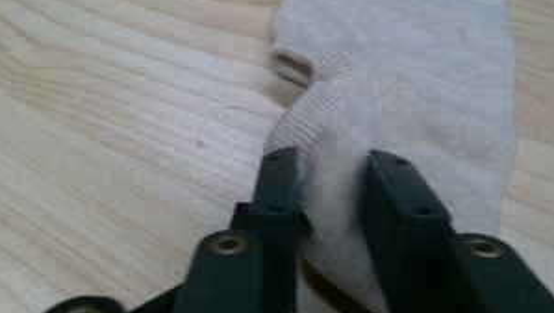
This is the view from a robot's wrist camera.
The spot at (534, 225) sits 114 mm from the camera.
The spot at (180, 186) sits 114 mm from the camera.
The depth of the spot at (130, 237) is 106 mm.
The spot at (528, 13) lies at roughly 155 mm from the camera.
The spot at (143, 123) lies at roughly 122 mm from the camera.
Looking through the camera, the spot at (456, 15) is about 140 mm away.
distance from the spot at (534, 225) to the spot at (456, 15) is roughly 76 mm
